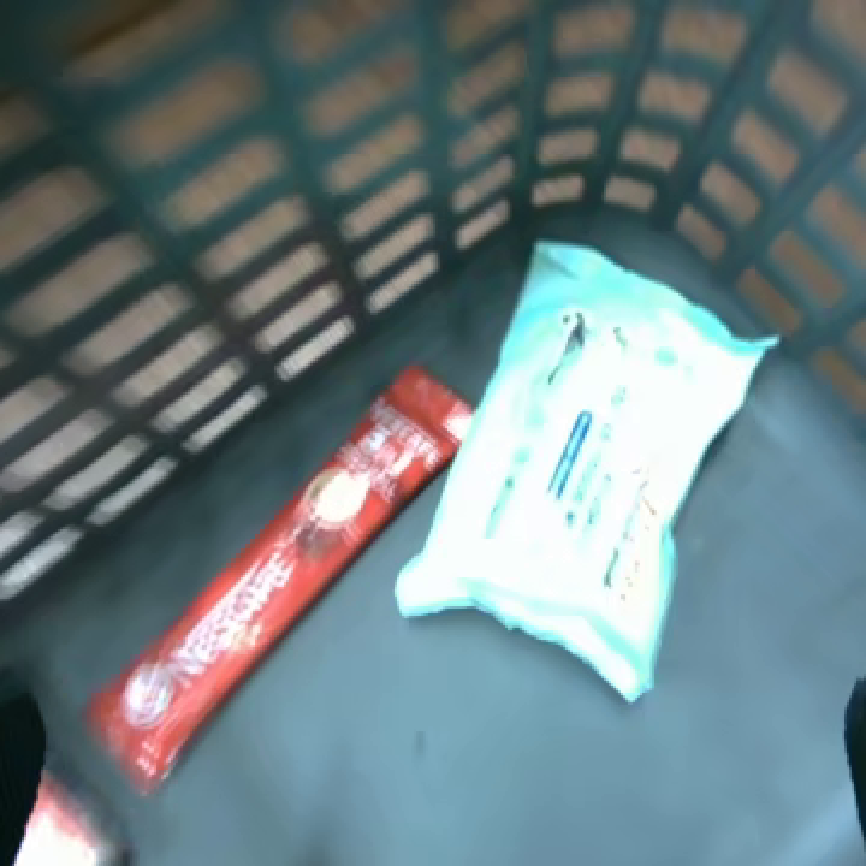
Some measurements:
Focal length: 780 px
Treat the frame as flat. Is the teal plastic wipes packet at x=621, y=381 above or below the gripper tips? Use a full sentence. The teal plastic wipes packet at x=621, y=381 appears above the gripper tips in the frame.
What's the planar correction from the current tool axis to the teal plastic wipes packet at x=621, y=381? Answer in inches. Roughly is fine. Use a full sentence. Aligning the claw with the teal plastic wipes packet at x=621, y=381 in the end effector's frame takes 2in to the right and 1in down.
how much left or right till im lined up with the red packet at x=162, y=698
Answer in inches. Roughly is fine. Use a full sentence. The left-right offset of the red packet at x=162, y=698 with respect to the end effector is 4in to the left.
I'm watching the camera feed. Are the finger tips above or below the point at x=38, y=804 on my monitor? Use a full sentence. In the photo, the finger tips are above the point at x=38, y=804.
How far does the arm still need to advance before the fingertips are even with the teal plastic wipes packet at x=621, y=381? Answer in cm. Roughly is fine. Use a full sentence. The forward distance from the fingertips along the approach axis to the teal plastic wipes packet at x=621, y=381 is 17cm.
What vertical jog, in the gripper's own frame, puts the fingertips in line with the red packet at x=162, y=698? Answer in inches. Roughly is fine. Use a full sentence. The TCP, moving up or down in the end effector's frame to center on the red packet at x=162, y=698, needs to go 4in down.
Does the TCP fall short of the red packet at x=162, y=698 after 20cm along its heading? nope
